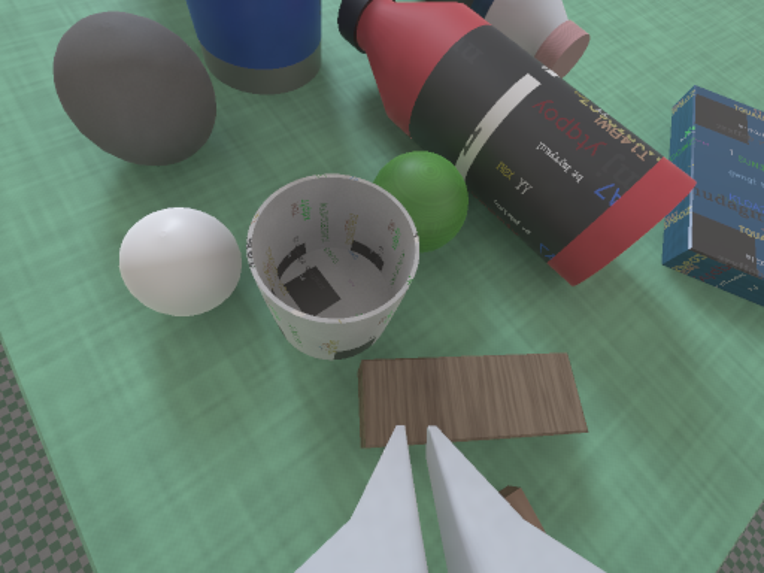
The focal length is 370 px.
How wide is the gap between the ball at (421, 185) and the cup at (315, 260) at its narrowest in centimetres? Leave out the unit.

0.6

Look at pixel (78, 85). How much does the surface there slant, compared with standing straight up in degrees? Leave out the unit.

40

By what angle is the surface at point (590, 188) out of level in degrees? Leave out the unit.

42

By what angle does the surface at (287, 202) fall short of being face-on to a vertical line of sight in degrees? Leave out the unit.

89

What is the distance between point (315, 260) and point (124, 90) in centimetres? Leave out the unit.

9.0

